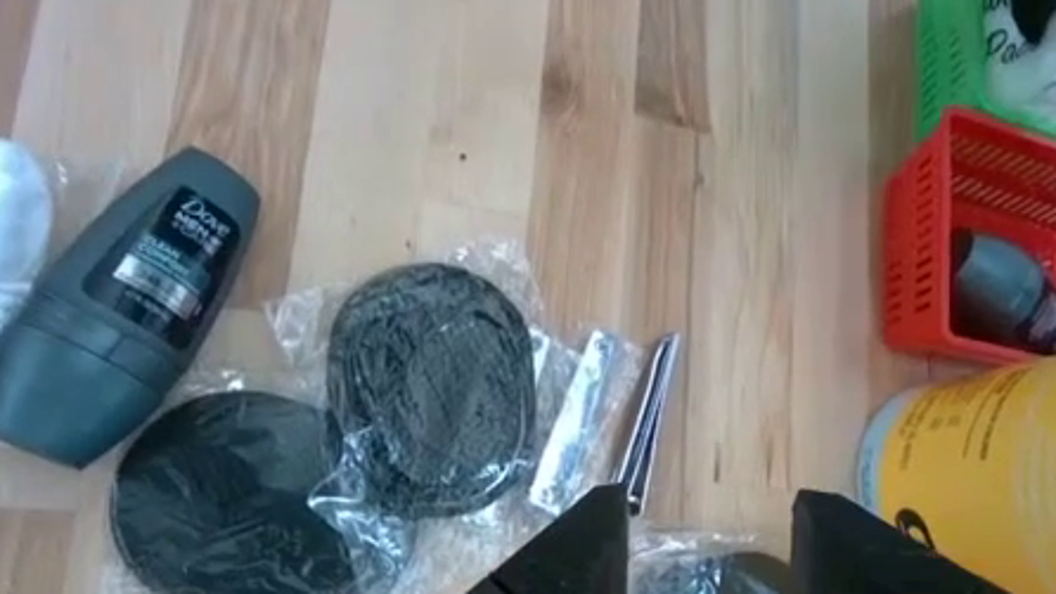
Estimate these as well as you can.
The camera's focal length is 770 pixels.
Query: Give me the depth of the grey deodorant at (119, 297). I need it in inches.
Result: The camera is separated from the grey deodorant at (119, 297) by 9 in.
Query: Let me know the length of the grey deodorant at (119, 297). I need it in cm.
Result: The estimate for the length of the grey deodorant at (119, 297) is 11 cm.
